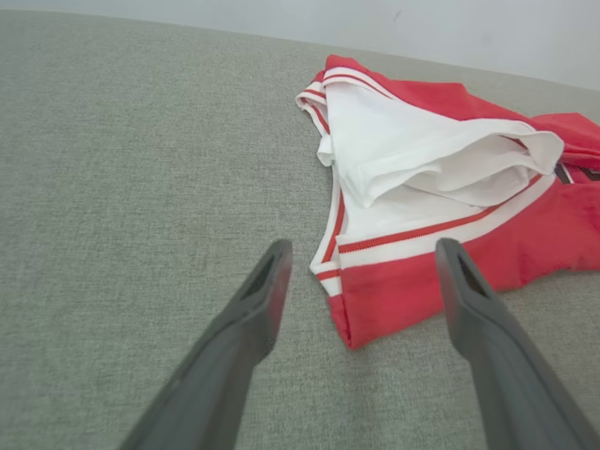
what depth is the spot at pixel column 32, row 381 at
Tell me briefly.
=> Approximately 13.5cm.
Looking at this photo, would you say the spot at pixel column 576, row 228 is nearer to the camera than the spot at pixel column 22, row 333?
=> Nope
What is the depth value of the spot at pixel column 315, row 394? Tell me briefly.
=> 13.8cm or so.
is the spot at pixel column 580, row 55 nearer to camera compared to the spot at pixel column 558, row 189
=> Nope
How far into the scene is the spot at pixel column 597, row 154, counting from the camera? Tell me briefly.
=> Depth: 24.1cm.
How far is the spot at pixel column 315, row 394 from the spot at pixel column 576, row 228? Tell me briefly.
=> Straight line: 17.5cm.
